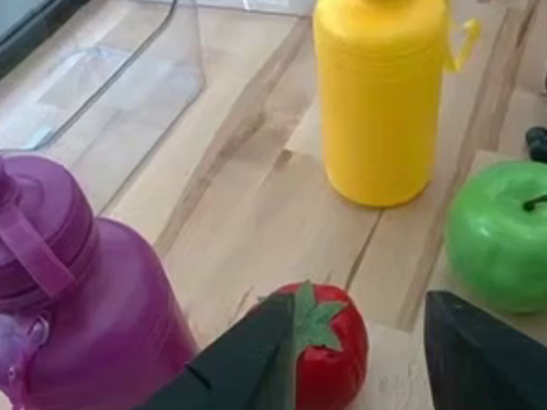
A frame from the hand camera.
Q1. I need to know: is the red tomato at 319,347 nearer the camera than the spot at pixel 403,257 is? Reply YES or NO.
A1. YES

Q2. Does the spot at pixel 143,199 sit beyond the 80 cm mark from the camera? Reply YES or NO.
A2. NO

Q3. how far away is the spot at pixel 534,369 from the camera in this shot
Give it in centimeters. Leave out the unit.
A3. 7.3

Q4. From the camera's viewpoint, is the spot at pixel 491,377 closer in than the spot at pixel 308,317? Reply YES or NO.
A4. YES

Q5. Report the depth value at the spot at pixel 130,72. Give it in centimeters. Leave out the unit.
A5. 53.0

